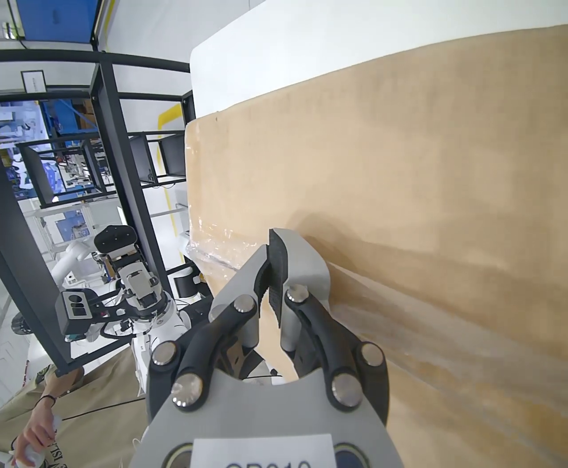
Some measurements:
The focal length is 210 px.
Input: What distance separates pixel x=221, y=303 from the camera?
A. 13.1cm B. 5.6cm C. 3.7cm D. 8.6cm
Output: D. 8.6cm
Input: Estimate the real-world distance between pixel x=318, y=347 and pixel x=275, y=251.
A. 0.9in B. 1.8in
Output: B. 1.8in
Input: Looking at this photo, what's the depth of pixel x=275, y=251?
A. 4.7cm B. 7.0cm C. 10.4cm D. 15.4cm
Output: C. 10.4cm
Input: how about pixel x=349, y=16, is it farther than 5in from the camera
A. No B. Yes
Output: B. Yes
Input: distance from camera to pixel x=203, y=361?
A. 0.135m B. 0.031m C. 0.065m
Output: C. 0.065m
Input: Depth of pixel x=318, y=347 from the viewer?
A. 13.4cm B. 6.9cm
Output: B. 6.9cm
